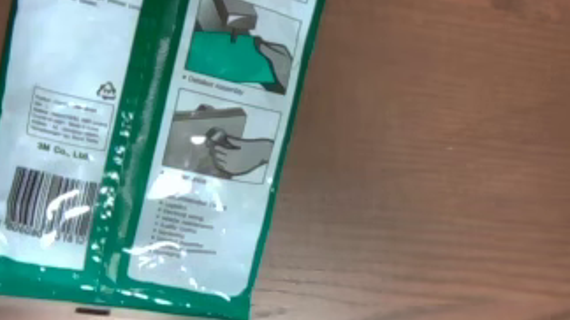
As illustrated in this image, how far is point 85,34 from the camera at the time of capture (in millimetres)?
277

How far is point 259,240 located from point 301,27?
0.11 m

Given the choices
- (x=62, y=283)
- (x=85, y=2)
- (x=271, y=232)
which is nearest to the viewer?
(x=85, y=2)

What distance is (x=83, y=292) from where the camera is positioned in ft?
0.98

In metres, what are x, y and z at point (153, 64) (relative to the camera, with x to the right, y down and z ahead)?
(-0.059, -0.044, 0.281)

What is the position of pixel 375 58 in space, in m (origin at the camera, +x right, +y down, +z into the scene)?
(0.050, -0.055, 0.310)

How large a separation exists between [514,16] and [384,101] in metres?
0.09

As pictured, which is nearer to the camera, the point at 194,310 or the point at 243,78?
the point at 243,78

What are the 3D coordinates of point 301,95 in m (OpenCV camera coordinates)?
(0.010, -0.034, 0.309)

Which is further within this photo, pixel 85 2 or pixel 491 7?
pixel 491 7

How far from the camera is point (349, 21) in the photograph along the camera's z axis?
0.30 meters

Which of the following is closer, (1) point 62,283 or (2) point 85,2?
(2) point 85,2

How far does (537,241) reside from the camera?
34.4cm

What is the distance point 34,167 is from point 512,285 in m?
0.28

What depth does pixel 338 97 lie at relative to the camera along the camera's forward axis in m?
0.31

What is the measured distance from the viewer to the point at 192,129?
288 mm

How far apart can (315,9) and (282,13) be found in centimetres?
1.9

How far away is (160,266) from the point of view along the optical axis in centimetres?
30.1

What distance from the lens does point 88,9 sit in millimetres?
276

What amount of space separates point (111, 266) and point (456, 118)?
0.656 ft

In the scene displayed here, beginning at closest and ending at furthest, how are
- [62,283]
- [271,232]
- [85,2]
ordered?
[85,2]
[62,283]
[271,232]

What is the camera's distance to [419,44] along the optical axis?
31.2 centimetres

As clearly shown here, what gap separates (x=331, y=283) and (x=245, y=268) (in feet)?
0.18
